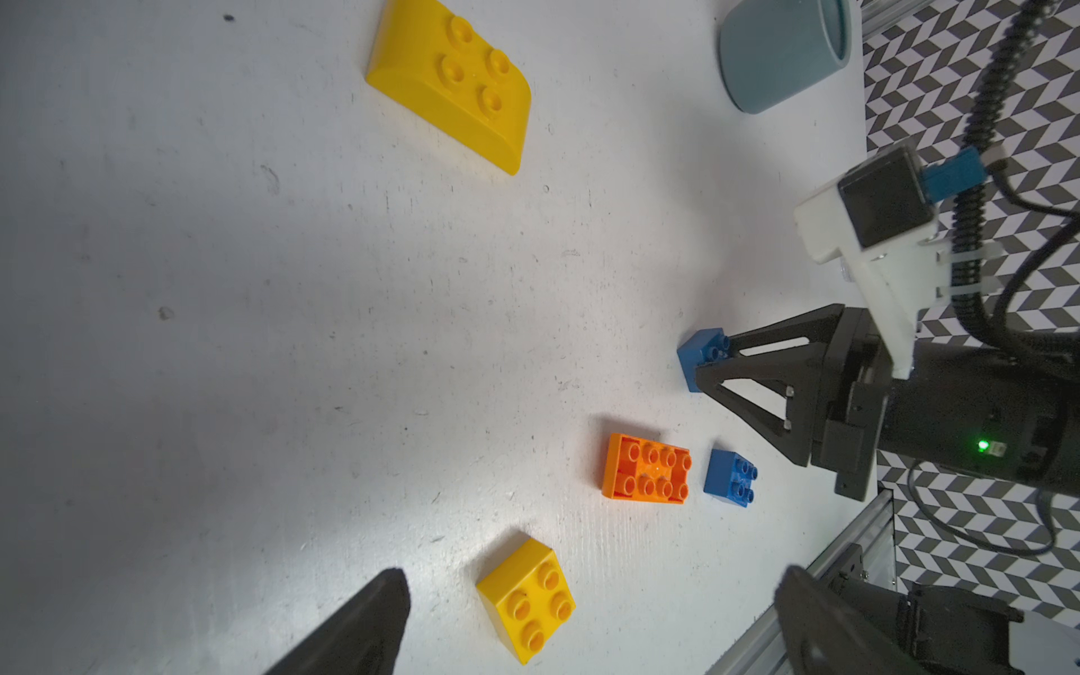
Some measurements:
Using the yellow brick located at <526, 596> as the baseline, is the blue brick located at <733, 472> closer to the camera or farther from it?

Farther

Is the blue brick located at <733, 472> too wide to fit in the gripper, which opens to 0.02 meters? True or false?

True

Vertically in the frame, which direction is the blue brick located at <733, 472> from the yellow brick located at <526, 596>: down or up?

Up

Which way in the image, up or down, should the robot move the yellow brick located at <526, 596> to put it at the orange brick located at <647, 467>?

Up

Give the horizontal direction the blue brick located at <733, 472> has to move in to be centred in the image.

Left

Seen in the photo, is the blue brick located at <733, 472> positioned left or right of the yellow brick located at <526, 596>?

Right

